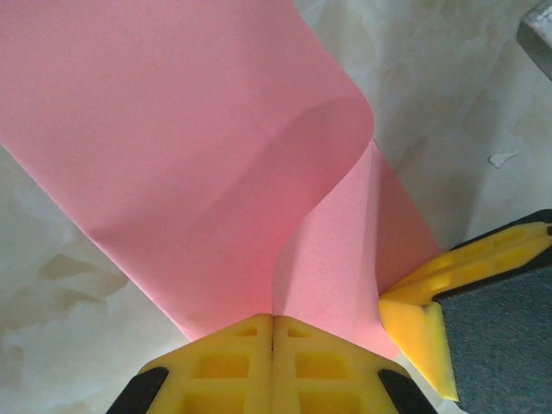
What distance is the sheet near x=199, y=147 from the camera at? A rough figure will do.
Close to 4 in.
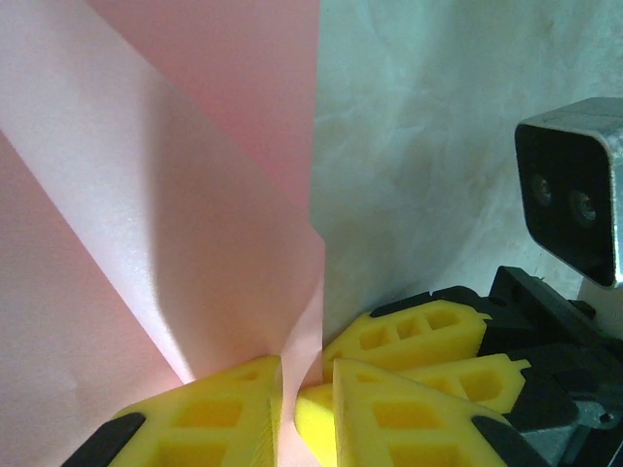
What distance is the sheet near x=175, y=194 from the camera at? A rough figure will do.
Close to 3 in.
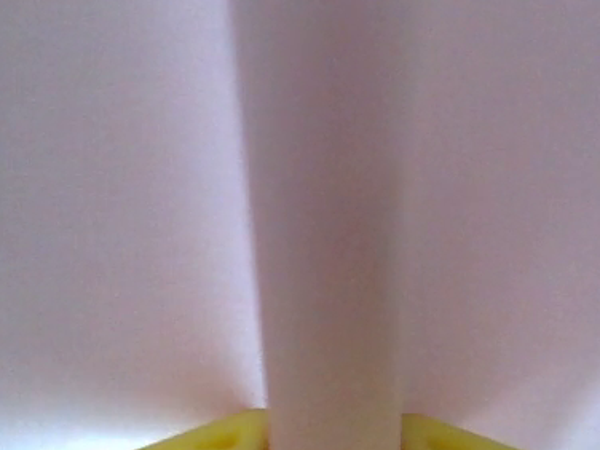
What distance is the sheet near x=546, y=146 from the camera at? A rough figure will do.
Close to 4 in.
